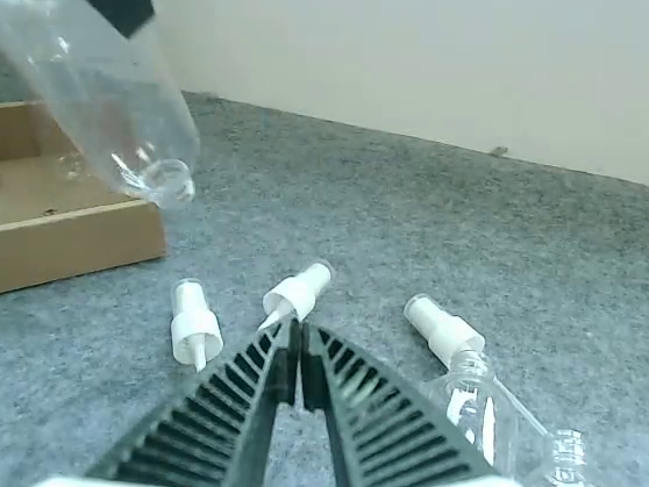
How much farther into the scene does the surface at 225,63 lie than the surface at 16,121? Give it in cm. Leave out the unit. 10.6
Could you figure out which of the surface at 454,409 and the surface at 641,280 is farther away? surface at 641,280
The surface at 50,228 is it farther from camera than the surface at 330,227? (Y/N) N
